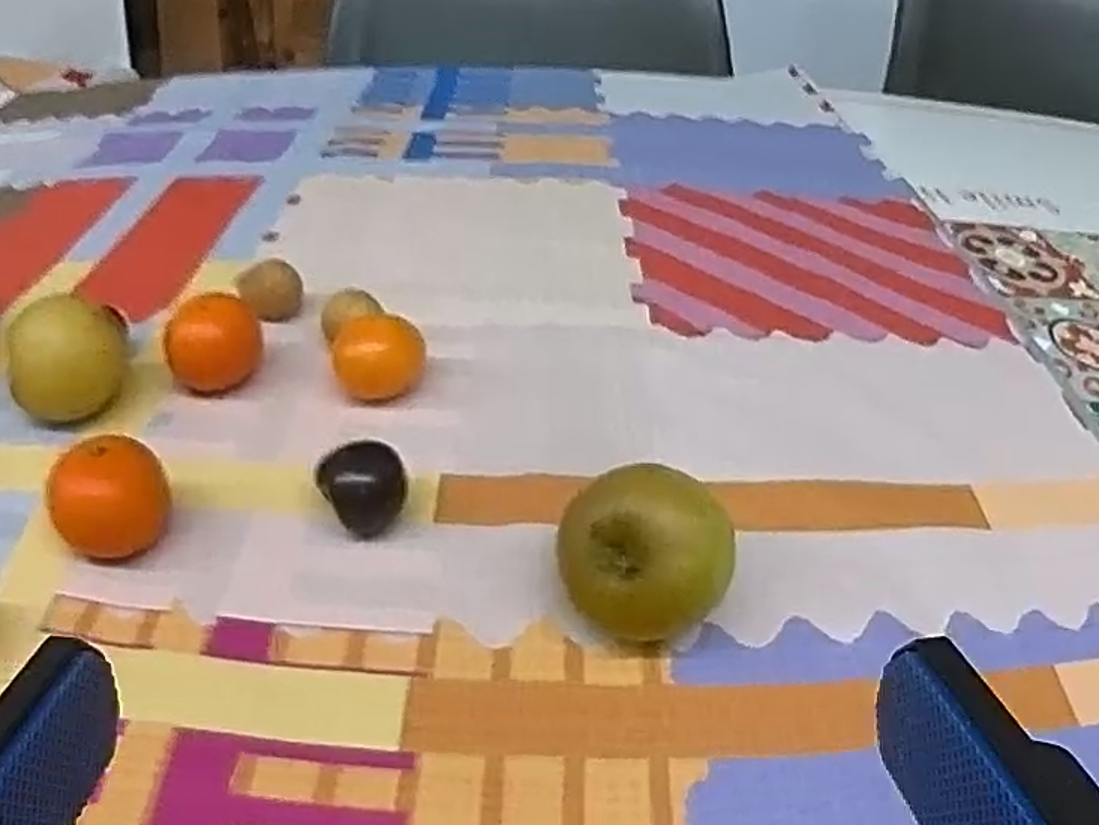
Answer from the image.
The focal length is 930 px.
[request] If the yellow pear and the green apple were accidentally swapped, on which side of the green apple would the yellow pear then be, left or right?
[reply] right
[request] Which side of the green apple would I tap, right or left as seen in the image, to move it closer to the yellow pear?
[reply] right
[request] If the dark plum were pushed directly toward the centre of the photo, which way would it move in the image, right or left?
[reply] right
[request] If the items were numbered upward starting from the bottom of the picture, which of the yellow pear or the dark plum gets the larger number?
[reply] the yellow pear
